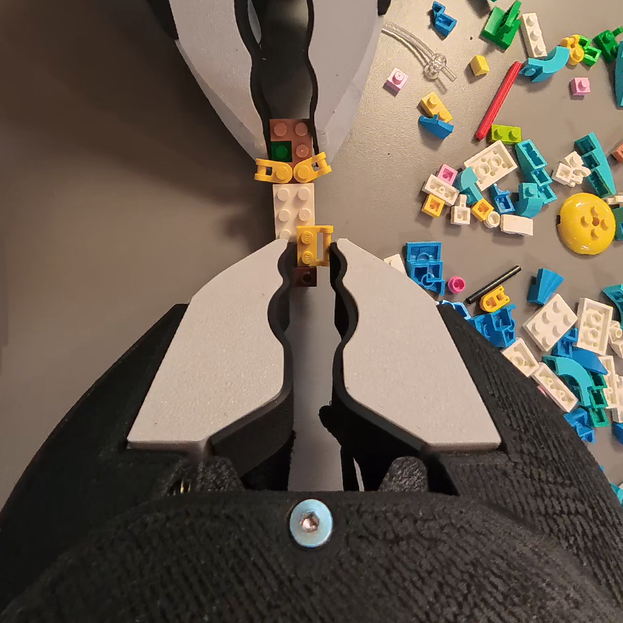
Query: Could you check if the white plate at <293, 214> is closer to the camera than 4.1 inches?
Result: Nope
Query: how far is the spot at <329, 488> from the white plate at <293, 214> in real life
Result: Straight line: 4 inches.
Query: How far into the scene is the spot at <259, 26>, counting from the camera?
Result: The spot at <259, 26> sits about 6 inches away.
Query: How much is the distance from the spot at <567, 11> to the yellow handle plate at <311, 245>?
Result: The distance is about 8 inches.
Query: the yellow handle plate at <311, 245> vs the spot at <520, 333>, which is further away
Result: Probably the spot at <520, 333>.
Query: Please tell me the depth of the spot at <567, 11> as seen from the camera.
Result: I'd say 7 inches.
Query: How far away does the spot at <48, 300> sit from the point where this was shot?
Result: Roughly 6 inches from the viewpoint.
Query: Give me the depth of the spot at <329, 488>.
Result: It's about 6 inches away.
